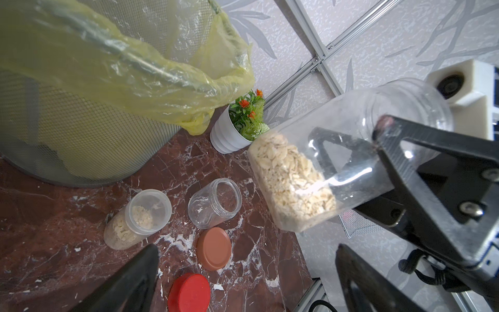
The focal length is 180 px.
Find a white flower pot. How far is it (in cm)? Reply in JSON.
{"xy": [227, 141], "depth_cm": 51.5}
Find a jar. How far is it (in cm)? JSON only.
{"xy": [317, 167], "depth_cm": 10.3}
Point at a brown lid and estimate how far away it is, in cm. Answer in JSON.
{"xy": [214, 242], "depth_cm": 39.7}
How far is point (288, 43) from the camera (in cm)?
63.1
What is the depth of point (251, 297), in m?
0.43
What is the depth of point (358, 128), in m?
0.11
